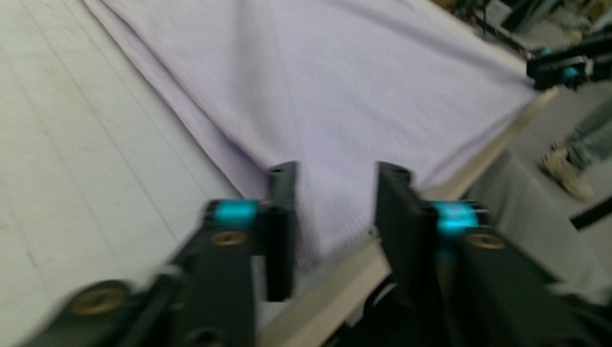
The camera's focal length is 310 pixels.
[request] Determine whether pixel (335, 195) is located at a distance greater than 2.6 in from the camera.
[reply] yes
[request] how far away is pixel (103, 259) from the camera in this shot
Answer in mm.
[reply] 108 mm
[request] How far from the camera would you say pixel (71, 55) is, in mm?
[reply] 165 mm
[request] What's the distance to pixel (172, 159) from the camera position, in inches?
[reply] 5.6 in
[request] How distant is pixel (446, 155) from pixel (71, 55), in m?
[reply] 0.227 m
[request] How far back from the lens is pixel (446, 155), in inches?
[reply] 8.1 in
